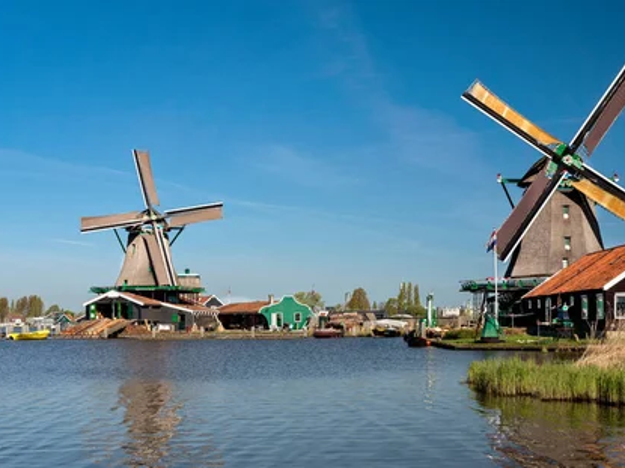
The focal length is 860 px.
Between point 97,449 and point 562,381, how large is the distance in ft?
41.9

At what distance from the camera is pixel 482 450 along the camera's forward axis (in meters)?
17.4

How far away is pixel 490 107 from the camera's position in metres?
57.4

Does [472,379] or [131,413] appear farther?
[472,379]

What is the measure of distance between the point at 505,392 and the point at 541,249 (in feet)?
132

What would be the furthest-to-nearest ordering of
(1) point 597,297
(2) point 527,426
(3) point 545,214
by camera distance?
(3) point 545,214 → (1) point 597,297 → (2) point 527,426

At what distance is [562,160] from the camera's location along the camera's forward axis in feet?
187

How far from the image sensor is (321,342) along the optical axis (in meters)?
76.9

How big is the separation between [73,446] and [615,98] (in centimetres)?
4599

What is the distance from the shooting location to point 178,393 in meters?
29.4

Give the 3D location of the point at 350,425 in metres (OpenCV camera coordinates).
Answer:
(0.92, 4.68, 21.14)

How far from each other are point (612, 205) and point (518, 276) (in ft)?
37.7

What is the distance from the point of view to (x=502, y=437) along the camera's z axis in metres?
18.7

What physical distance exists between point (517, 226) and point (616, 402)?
122 feet

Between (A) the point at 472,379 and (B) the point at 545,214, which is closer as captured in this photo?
(A) the point at 472,379

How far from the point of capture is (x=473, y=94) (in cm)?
5729

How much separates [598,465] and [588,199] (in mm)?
50579

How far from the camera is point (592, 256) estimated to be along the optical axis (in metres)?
59.8

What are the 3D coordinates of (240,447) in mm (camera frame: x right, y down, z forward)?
(-1515, 4497, 18279)

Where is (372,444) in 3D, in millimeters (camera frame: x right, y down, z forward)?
(1287, 4499, 18395)

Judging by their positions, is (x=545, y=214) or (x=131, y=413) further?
(x=545, y=214)

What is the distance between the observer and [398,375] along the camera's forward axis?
35238mm

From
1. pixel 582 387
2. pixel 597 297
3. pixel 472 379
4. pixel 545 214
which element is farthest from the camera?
pixel 545 214
